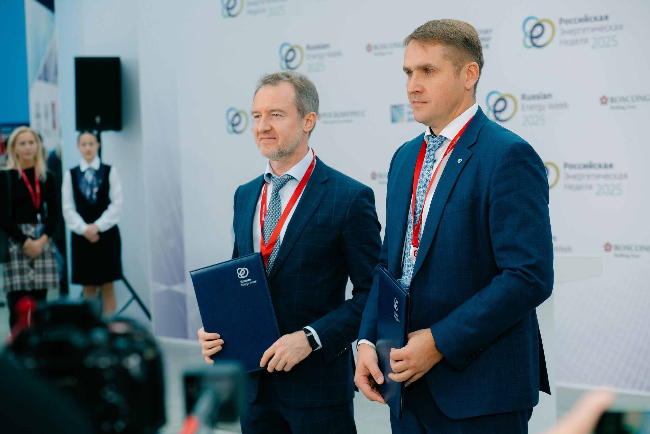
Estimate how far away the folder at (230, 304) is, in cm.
348.2
